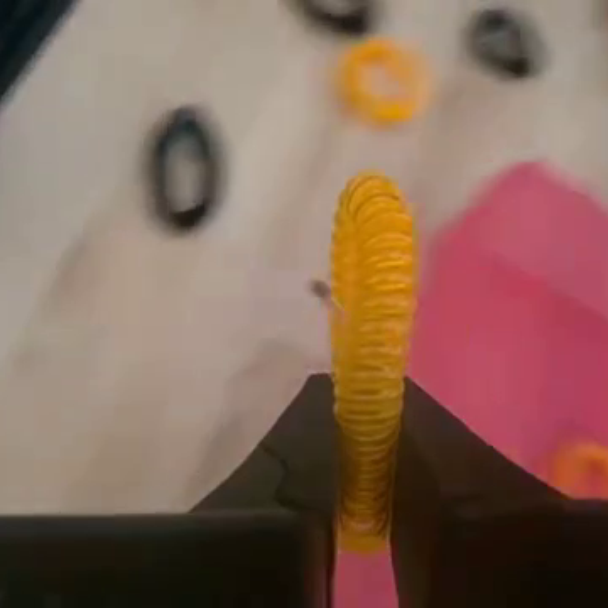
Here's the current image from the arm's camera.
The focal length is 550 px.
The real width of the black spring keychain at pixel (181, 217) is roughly 0.034 metres.
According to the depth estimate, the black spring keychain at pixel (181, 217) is 0.262 metres from the camera.
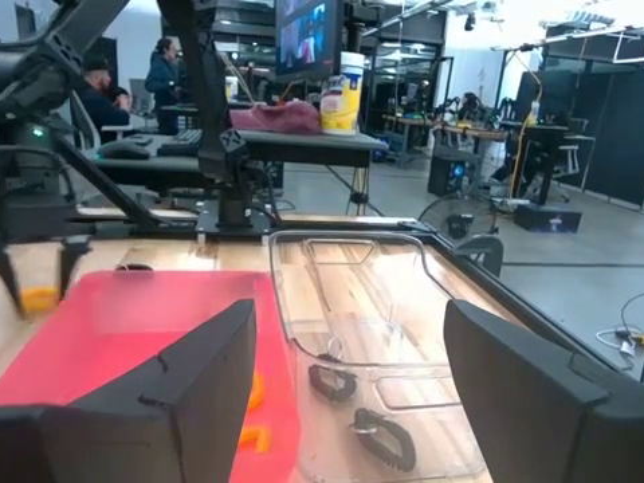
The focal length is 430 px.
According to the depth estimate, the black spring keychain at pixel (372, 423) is 0.359 metres from the camera.
